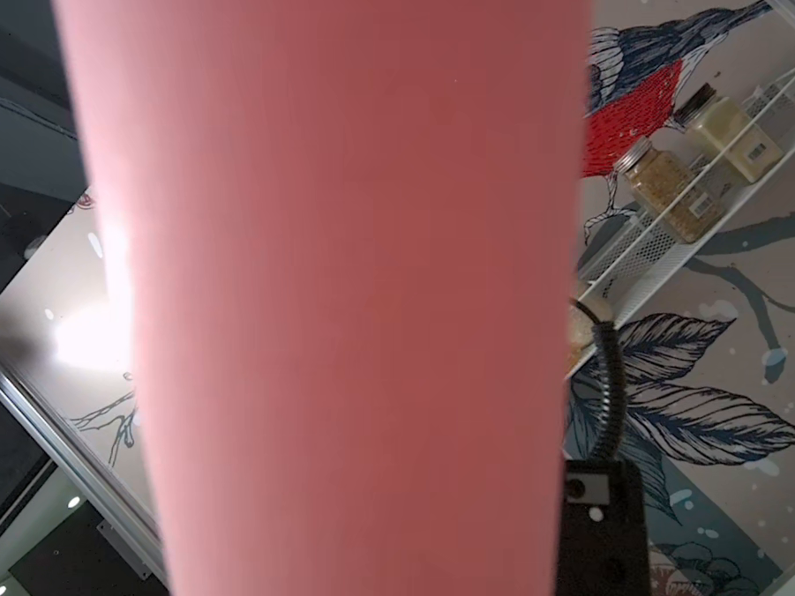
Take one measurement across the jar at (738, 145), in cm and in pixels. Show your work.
Real size ≈ 10.4 cm
Endpoints: (691, 97), (765, 172)
Size in pixels = √((765 − 691)² + (172 − 97)²) = 105 px
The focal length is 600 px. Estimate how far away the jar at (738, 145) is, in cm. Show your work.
Distance from the camera = focal length × real size ÷ size in pixels = 600 × 10.4 ÷ 105 = 59.4 cm
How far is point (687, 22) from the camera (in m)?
0.717
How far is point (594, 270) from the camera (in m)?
0.714
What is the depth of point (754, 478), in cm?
73.2
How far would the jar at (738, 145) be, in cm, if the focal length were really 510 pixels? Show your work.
Distance from the camera = focal length × real size ÷ size in pixels = 510 × 10.4 ÷ 105 = 50.5 cm
